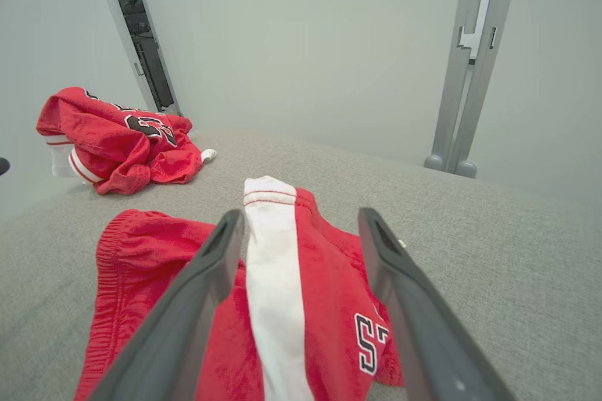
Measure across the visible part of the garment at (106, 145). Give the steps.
Actual span ≈ 22.0 cm
Edges: (36, 125), (197, 171)
Span in the image = √((197 - 36)² + (171 - 125)²) = 167 px
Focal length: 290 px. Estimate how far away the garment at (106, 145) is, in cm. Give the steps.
Depth = focal length × actual span / span in the image = 290 × 22.0 / 167 = 38.2 cm
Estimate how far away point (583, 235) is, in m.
0.256
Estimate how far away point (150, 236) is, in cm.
20.7
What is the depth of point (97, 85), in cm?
77.6
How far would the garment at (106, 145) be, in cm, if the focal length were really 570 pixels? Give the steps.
Depth = focal length × actual span / span in the image = 570 × 22.0 / 167 = 75.1 cm
